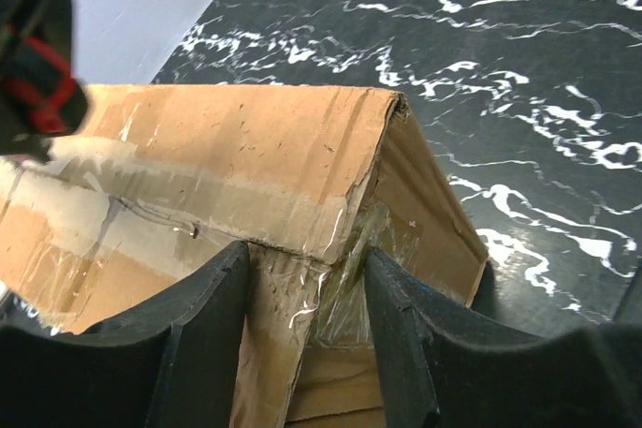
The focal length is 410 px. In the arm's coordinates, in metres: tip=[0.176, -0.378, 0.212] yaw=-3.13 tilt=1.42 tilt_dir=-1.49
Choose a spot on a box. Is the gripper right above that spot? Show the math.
Box: pixel (291, 168)
Where the gripper would land: (306, 255)
Error right in the picture ≈ 0.003 m
Error up in the picture ≈ 0.027 m
Picture right, in the arm's axes = (cos(yaw), sin(yaw)) = (cos(-3.13), sin(-3.13)) = (-1.000, -0.012)
Picture up, in the arm's axes = (-sin(yaw), cos(yaw)) = (0.012, -1.000)
Move = error right × picture right + error up × picture up = 0.003 × (-1.000, -0.012) + 0.027 × (0.012, -1.000) = (-0.003, -0.027) m
New position = tip + move = (0.176, -0.378) + (-0.003, -0.027) = (0.173, -0.405) m
Distance to move = √((-0.003)² + (-0.027)²) = 0.027 m
Lined up (within 0.02 m)? 0.027 ≥ 0.02, so no
